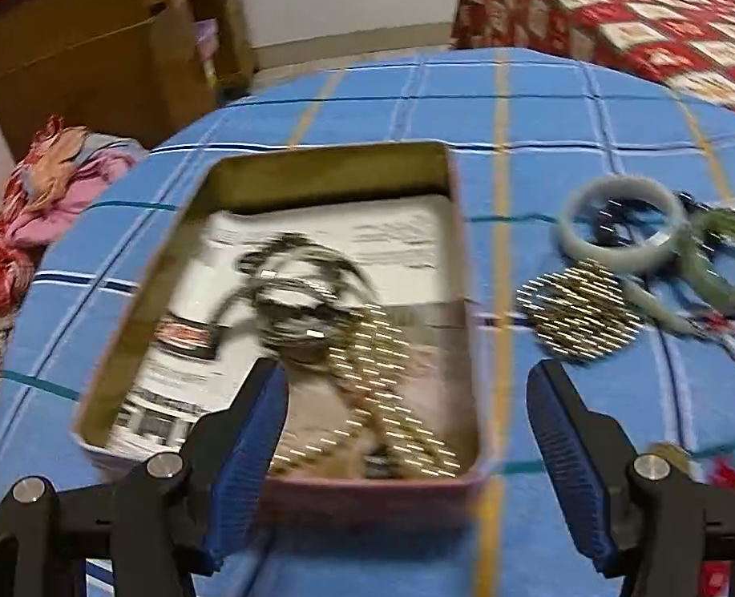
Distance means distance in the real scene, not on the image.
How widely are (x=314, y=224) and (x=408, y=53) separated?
6.883 feet

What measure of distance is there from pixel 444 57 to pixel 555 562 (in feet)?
1.487

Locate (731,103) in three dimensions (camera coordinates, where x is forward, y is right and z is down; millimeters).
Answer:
(373, 372, -190)

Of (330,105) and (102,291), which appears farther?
(330,105)

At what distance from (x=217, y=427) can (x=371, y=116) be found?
33.6 centimetres

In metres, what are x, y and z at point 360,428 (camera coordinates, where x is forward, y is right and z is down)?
(0.200, -0.003, 0.054)

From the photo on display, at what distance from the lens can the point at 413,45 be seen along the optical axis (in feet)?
6.955

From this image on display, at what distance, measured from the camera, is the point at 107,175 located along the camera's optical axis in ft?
3.464

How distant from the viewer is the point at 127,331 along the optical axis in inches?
7.84

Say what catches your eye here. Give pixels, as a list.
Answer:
- tin (457, 248)
- chains (336, 321)

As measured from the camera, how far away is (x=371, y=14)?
201.8cm

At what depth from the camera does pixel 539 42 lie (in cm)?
81.2

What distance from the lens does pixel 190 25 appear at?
3.864 ft

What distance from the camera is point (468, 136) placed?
0.344 metres

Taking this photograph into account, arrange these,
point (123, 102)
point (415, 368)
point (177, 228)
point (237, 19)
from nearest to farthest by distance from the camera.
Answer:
point (415, 368)
point (177, 228)
point (123, 102)
point (237, 19)

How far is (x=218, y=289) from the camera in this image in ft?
0.867

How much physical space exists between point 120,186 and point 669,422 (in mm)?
394

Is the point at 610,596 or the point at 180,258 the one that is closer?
the point at 610,596
